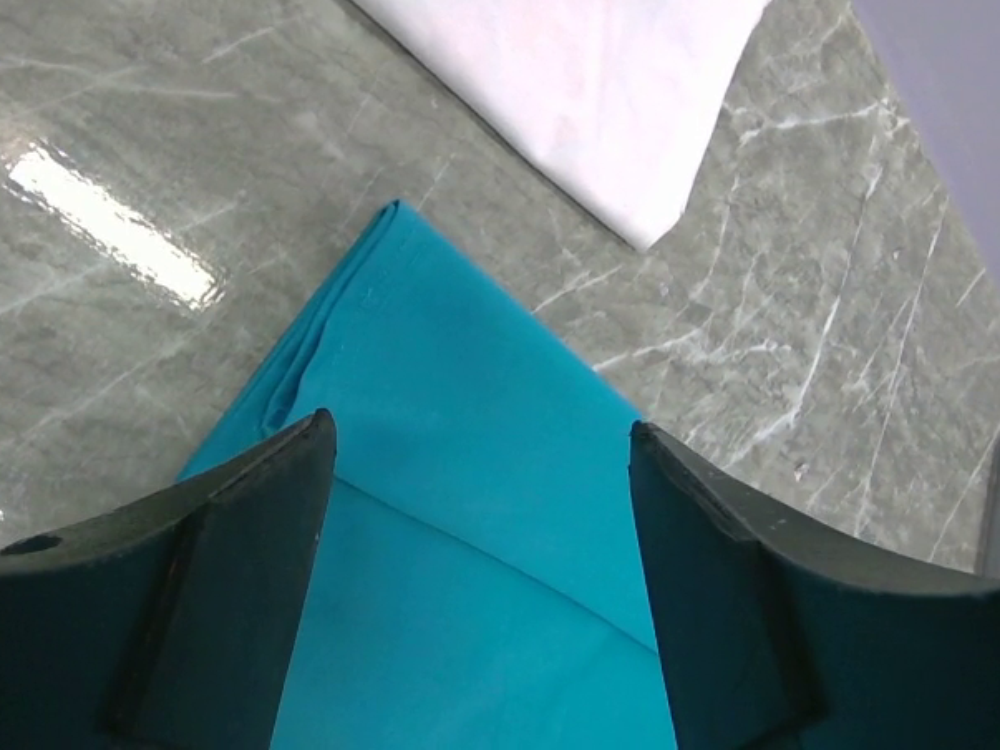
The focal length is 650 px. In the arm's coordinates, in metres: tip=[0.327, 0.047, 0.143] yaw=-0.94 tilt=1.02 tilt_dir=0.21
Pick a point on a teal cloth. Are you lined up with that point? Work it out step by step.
Teal cloth: pixel (478, 609)
Spot straight below the gripper: (321, 403)
Gap right in the image ~ 0.079 m
Gap up in the image ~ -0.099 m
Image right, in the arm's axes = (cos(yaw), sin(yaw)) = (cos(-0.94), sin(-0.94)) = (0.590, -0.808)
Image up, in the arm's axes = (-sin(yaw), cos(yaw)) = (0.808, 0.590)
Move = gap right * image right + gap up * image up = 0.079 * (0.590, -0.808) + (-0.099) * (0.808, 0.590) = (-0.033, -0.122) m
New position = tip + move = (0.327, 0.047) + (-0.033, -0.122) = (0.294, -0.075) m
Length of the move = sqrt((-0.033)**2 + (-0.122)**2) = 0.126 m
Lined up (within 0.02 m)? 0.126 >= 0.02, so no
